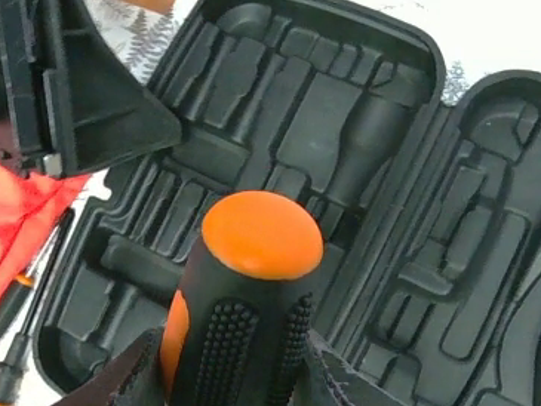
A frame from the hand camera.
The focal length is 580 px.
am i right that the screwdriver at x=254, y=239 is further from camera than point x=251, y=185
Reply YES or NO. -> NO
Where along the depth axis is point x=98, y=91, counting from the camera (cm)? -> approx. 27.3 centimetres
Find the distance between point x=454, y=14 and the camera. (in cm) -> approx. 33.6 centimetres
What distance is there between point x=15, y=277 and the screwdriver at x=254, y=239 (cm)? -> approx. 27.7 centimetres
How far off is point x=148, y=348 from whoever took this picture (cm)? -> approx. 12.1 centimetres
